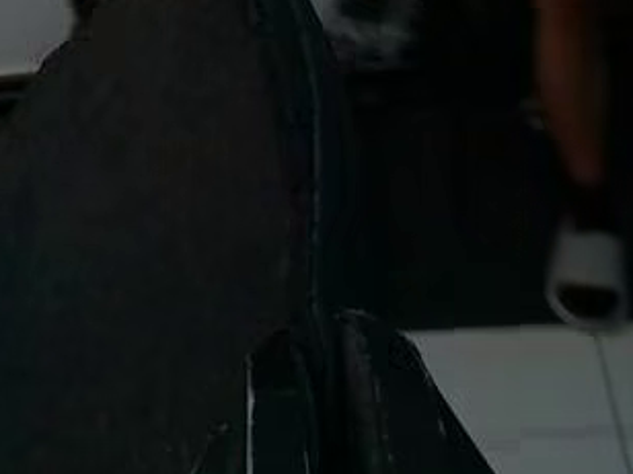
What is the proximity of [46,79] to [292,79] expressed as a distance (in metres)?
0.07

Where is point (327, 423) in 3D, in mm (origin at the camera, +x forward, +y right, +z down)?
(87, 1, 19)

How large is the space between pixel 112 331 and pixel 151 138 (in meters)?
0.04

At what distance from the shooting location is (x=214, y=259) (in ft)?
0.44

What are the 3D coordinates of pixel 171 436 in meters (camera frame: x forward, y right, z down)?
(0.134, -0.024, 0.032)

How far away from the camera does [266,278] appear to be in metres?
0.12

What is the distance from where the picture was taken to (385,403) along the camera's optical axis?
8.0 centimetres

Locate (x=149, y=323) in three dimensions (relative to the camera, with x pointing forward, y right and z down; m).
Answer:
(0.142, -0.029, 0.015)

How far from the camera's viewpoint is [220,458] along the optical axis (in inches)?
3.29

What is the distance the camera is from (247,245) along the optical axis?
0.13 metres

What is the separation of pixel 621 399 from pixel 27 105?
1.05m

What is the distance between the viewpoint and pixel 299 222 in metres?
0.12

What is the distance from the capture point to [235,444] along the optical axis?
0.09 metres

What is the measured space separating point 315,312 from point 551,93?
1.14 m

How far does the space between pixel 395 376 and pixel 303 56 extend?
0.195ft

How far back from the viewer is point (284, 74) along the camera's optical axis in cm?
12.8

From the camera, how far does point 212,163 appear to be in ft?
0.45
